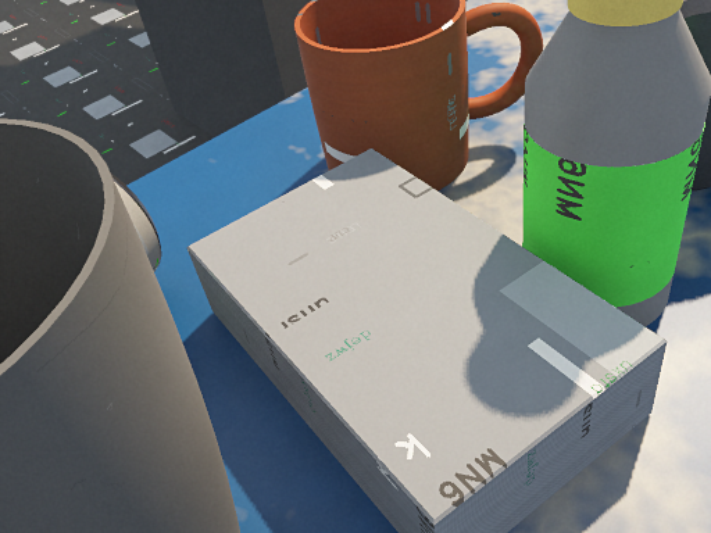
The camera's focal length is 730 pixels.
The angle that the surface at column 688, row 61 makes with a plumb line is 29°.
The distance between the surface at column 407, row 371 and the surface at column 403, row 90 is 5.0 in.
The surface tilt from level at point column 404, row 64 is 90°.
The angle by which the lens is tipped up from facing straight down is 48°.
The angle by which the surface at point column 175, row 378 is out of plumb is 2°.
